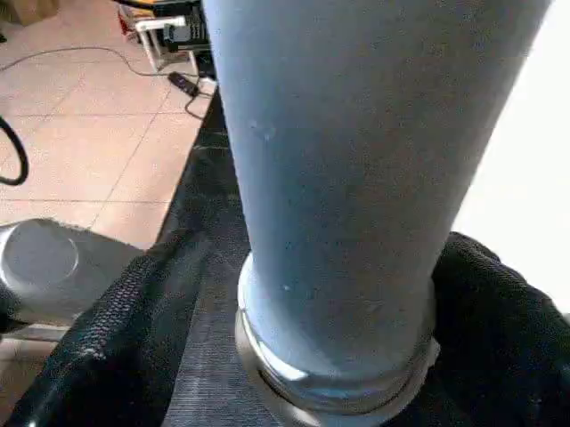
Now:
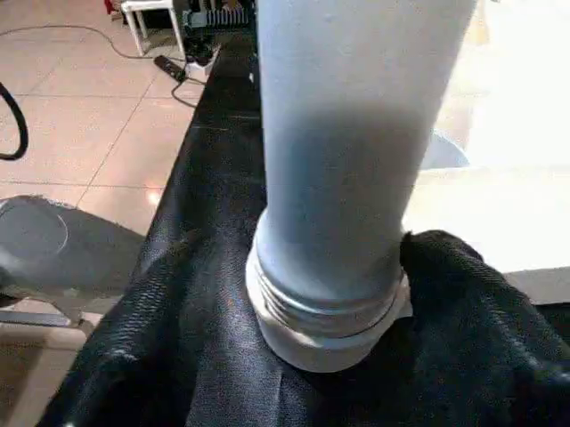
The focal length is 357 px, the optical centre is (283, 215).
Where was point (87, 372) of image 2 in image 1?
on the gripper
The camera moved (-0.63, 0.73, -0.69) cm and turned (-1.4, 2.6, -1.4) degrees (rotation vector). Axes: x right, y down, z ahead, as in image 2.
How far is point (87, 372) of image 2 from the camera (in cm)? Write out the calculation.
Match in image 1: it moves with the camera, so can't triangulate
Depth by eye ~ 6.1 cm
